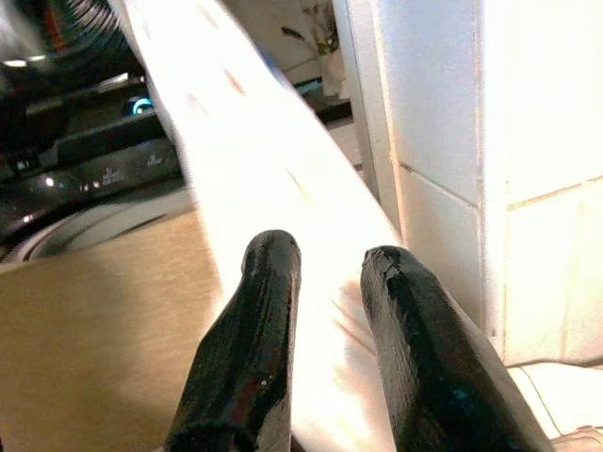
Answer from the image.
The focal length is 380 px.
The distance between the lens and the surface at (501, 85) is 196 millimeters.
Relative to the camera, the surface at (499, 55) sits at a depth of 189 millimeters.
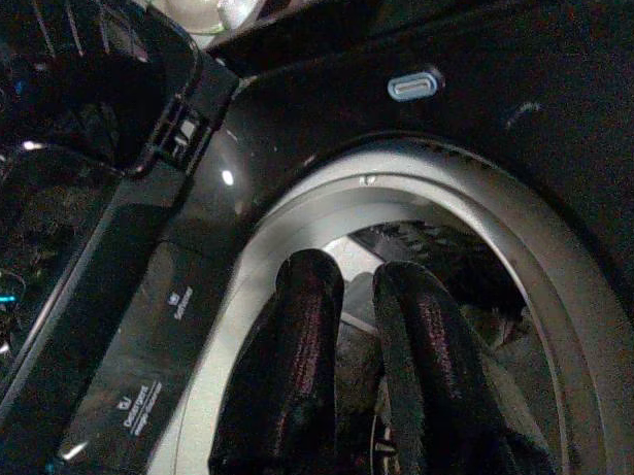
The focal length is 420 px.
The distance between the lens and the surface at (480, 400) is 60 millimeters.
Relative to the camera, the surface at (1, 222) sits at a depth of 308 millimeters.
